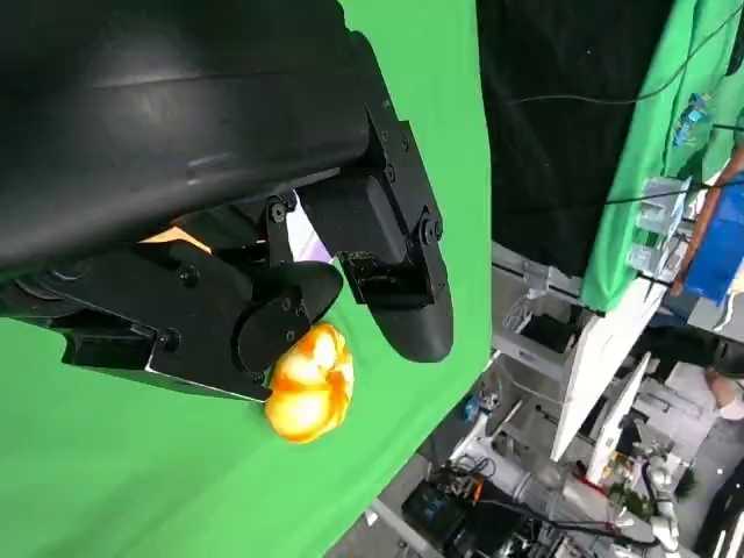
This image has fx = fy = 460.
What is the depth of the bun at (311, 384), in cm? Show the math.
Real span ≈ 10.5 cm
Edges: (297, 443), (327, 324)
Span in pixels = √((327 − 297)² + (443 − 324)²) = 123 px
Depth = focal length × real span ÷ span in pixels = 460 × 10.5 ÷ 123 = 39.3 cm
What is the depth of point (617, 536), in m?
2.172
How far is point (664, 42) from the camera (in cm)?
61.1
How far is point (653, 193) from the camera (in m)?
0.762
